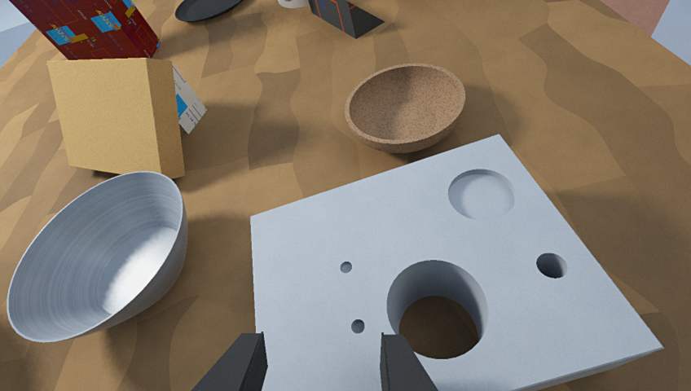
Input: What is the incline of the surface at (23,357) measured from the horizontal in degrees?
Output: 0
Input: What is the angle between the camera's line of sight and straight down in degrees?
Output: 38
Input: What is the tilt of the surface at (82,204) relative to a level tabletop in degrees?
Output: 69
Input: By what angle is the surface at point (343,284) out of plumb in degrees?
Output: 90
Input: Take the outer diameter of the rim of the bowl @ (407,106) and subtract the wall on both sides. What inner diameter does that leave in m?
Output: 0.08
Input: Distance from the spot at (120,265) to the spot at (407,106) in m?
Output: 0.26
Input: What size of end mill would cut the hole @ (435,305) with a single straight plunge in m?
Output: 0.04
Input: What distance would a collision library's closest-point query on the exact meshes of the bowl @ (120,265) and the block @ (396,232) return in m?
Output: 0.05
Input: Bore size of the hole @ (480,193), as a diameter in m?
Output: 0.03
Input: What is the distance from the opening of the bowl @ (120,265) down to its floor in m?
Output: 0.04
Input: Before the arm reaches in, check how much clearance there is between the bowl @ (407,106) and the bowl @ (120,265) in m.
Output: 0.13
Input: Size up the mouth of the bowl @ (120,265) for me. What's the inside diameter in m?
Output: 0.12
